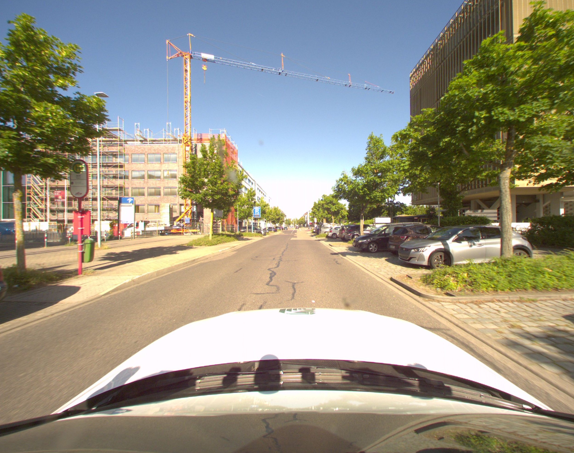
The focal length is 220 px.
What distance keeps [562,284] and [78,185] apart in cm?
1270

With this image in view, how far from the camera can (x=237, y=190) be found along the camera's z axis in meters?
18.8

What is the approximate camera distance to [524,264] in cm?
486

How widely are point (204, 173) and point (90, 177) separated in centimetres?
1014

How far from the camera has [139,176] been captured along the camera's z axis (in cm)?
4247

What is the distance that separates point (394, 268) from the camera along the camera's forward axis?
7.57 meters

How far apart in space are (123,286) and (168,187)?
41.0 metres

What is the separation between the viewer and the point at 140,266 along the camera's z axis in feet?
27.2

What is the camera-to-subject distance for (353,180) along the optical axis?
602 inches

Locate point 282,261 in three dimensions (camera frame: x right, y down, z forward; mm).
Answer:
(-199, 1476, 9615)

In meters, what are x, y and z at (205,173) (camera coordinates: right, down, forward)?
(-6.39, -4.13, 17.81)

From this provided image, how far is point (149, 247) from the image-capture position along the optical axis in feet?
49.6

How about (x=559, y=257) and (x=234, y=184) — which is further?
(x=234, y=184)

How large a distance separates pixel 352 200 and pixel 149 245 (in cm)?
1532

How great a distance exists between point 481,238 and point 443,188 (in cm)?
1404

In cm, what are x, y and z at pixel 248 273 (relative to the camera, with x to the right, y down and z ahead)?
(-121, 148, 710)

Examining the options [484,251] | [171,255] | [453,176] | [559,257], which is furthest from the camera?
[453,176]

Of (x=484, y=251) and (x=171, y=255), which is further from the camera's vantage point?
(x=171, y=255)

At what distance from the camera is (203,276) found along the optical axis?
6955 mm

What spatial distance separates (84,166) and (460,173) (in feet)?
73.9

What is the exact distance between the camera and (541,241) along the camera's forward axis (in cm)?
1058

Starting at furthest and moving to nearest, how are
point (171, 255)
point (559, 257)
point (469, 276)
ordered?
point (171, 255), point (559, 257), point (469, 276)

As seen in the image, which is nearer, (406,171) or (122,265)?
(406,171)
